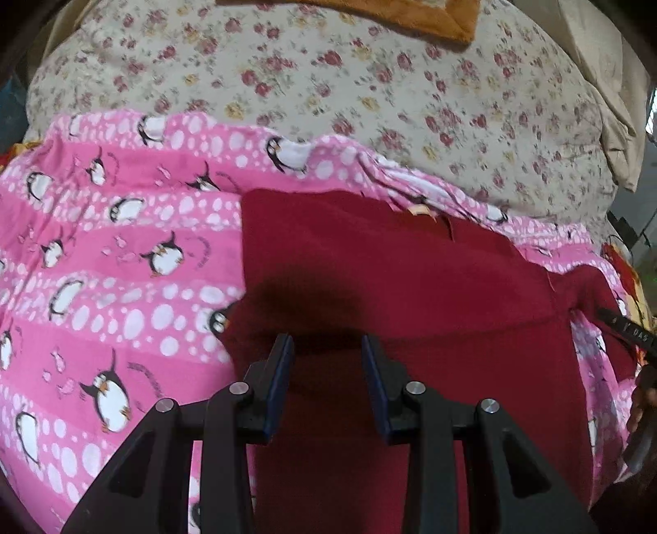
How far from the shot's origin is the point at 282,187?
10.90 inches

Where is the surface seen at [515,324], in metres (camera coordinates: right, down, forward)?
(0.183, 0.048, 0.194)

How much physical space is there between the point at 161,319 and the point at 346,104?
0.312 meters

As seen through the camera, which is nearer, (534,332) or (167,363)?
(167,363)

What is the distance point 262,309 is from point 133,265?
143 mm

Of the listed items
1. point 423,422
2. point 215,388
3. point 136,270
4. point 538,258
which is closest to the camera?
point 423,422

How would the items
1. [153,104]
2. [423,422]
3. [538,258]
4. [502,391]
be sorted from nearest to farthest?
[423,422] → [502,391] → [153,104] → [538,258]

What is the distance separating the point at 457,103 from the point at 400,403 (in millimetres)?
417

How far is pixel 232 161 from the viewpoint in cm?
25.4

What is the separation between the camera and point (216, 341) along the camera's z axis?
156mm

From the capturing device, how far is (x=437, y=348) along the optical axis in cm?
17.6

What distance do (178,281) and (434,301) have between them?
210mm

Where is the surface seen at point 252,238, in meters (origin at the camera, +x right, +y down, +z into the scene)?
(-0.059, -0.029, 0.189)

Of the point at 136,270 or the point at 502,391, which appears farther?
the point at 136,270

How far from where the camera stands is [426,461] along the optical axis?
4.7 centimetres

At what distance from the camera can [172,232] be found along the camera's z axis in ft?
0.725

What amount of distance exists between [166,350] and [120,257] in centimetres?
12.2

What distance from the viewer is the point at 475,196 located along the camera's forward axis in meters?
0.309

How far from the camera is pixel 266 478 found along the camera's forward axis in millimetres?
103

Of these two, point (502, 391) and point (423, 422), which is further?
point (502, 391)

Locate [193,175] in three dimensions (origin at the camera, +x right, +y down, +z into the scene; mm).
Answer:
(-168, -124, 263)

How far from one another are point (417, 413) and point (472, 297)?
175 millimetres

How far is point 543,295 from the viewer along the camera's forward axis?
0.732 ft
